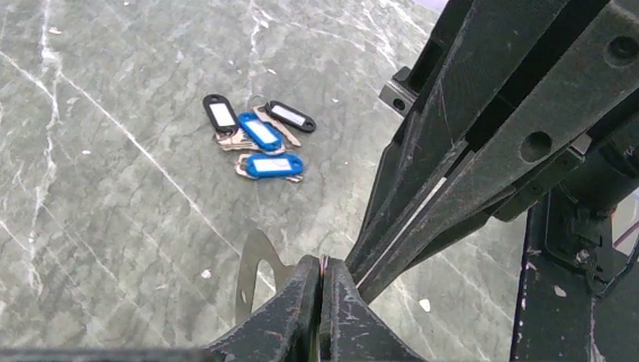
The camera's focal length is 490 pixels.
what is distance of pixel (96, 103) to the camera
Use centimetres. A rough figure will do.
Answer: Roughly 39 cm.
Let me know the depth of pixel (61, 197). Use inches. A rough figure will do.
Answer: Somewhere near 13 in.
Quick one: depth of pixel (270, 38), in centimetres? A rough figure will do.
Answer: About 51 cm from the camera.
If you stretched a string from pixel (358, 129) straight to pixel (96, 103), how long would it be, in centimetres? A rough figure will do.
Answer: 22 cm or so.
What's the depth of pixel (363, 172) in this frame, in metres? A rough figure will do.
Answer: 0.42 m.
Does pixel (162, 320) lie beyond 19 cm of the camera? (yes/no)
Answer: yes
